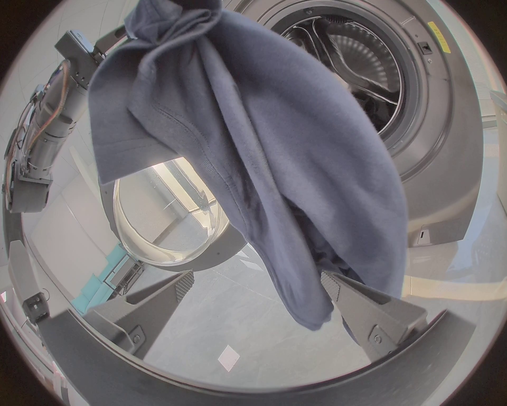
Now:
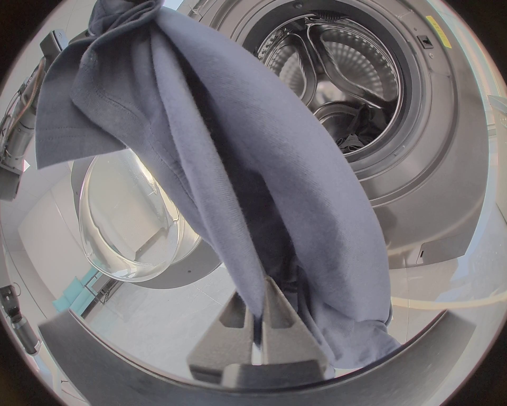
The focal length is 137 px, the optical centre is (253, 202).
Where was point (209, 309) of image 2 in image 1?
[230, 290]
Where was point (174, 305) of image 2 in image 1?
[196, 290]
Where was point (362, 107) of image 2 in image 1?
[367, 100]
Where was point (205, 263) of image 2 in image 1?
[232, 246]
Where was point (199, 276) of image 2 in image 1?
[226, 257]
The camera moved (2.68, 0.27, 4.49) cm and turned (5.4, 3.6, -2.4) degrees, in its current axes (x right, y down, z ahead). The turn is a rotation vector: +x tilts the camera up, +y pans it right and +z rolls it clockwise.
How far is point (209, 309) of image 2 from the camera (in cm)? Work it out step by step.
In image 1: (230, 290)
Lens distortion: too large to triangulate
Estimated depth ≈ 47.5 cm
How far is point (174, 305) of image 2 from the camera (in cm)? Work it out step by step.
In image 1: (196, 290)
Lens distortion: too large to triangulate
Estimated depth ≈ 57.9 cm
